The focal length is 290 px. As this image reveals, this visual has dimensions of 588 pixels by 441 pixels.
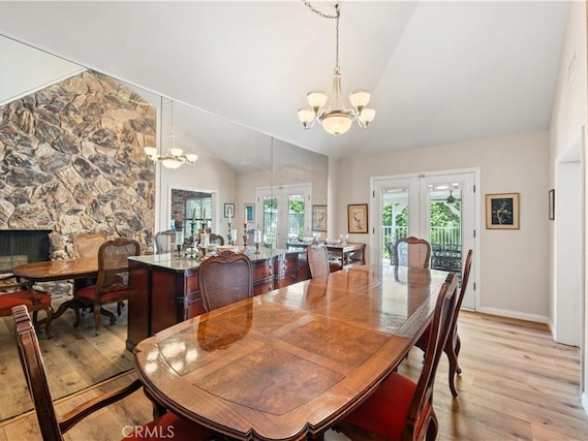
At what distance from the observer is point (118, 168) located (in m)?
3.40

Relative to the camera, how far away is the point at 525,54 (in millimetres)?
3080

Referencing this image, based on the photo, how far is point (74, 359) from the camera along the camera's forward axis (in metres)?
2.61

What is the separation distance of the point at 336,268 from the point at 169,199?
2.81m

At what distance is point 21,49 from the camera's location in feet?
7.90

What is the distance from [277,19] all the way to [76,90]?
7.21ft

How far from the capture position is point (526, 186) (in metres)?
3.94

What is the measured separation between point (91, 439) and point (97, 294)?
1619mm

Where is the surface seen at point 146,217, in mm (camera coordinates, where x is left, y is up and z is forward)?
(1729, 38, 3381)

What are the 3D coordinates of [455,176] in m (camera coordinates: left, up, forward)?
(-2.57, 0.71, 4.49)

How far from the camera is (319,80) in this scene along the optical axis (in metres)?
3.56

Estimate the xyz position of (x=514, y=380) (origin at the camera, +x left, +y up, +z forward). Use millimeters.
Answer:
(-1865, -1354, 2382)

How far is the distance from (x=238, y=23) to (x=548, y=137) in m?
4.19

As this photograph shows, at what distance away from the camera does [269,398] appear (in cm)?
86

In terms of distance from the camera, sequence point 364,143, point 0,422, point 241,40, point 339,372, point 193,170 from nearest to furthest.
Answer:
point 339,372, point 0,422, point 241,40, point 193,170, point 364,143

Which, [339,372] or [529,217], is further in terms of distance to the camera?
[529,217]

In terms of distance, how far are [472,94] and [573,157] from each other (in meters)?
1.40

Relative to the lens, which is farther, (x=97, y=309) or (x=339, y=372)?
(x=97, y=309)

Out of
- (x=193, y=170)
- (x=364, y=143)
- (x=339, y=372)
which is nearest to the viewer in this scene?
(x=339, y=372)

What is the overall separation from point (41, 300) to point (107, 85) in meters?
2.26

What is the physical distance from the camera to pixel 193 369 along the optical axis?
1020 mm

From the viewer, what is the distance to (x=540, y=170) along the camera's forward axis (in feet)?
12.6

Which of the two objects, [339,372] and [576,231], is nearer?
[339,372]
